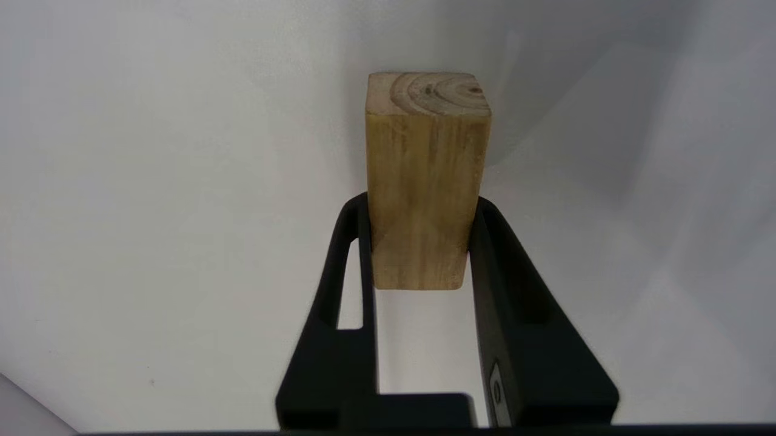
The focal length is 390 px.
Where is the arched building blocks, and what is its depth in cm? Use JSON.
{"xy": [427, 176], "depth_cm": 9.4}
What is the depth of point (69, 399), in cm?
33.3
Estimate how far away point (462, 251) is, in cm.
11.0
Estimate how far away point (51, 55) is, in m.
0.123
